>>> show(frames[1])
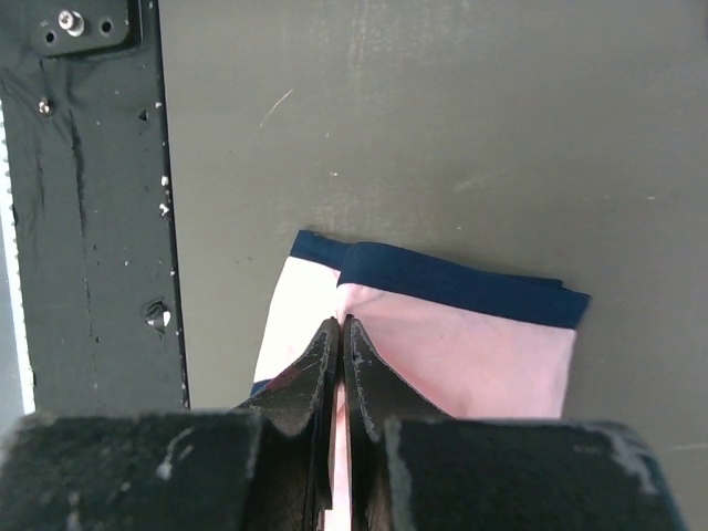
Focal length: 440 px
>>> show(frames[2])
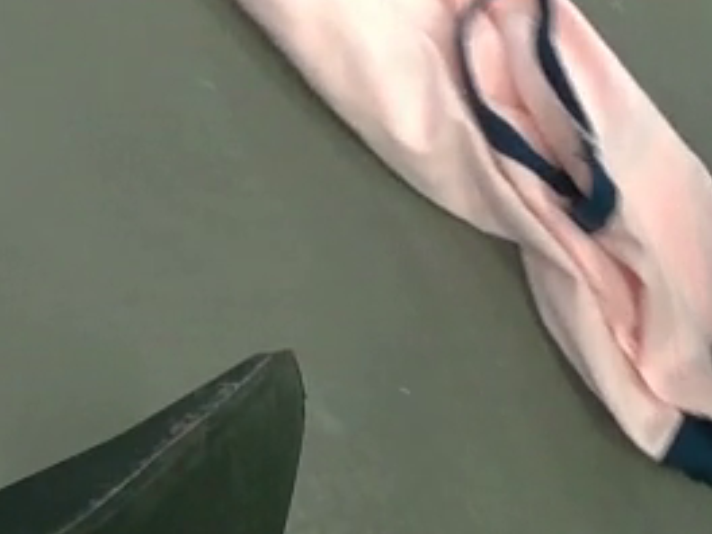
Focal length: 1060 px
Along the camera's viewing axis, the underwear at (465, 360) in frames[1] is 18.5 cm out.
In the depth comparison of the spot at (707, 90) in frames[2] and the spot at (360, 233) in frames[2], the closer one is the spot at (360, 233) in frames[2].
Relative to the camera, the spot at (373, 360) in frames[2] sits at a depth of 25.1 cm.
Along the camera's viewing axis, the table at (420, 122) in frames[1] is 22.1 cm out.
